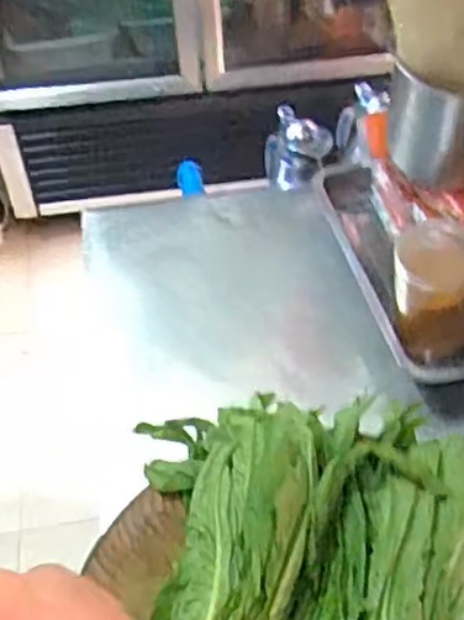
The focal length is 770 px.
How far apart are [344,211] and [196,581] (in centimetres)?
62.4

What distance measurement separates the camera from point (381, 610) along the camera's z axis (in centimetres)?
52.4

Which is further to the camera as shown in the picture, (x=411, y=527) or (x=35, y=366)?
(x=35, y=366)

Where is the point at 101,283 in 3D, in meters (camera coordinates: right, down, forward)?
(-0.340, -0.067, 2.038)

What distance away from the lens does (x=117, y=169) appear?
214.2cm

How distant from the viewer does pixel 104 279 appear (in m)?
2.04

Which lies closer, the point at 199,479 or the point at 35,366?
the point at 199,479

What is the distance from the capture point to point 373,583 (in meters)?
0.54

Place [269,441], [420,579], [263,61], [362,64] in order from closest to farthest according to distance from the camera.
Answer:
[420,579]
[269,441]
[362,64]
[263,61]

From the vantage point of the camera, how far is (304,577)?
1.880 feet

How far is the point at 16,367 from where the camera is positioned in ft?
6.60

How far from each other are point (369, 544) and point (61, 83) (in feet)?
5.54

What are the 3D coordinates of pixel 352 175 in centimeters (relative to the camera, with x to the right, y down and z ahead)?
(16.5, -18.2, 106.7)

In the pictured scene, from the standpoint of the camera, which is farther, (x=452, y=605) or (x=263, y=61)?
(x=263, y=61)

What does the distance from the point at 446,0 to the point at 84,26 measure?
1.43 meters

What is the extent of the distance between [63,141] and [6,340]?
0.54 meters

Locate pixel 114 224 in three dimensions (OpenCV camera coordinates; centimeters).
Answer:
(-15.6, -11.2, 104.2)

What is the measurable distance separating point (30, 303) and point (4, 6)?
71.4cm

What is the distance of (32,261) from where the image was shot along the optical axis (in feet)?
7.16

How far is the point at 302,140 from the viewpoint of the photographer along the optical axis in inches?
43.18

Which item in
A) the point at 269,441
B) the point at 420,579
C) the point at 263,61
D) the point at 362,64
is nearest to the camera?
the point at 420,579

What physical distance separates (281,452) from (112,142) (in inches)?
64.19

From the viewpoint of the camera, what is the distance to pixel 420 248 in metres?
0.81
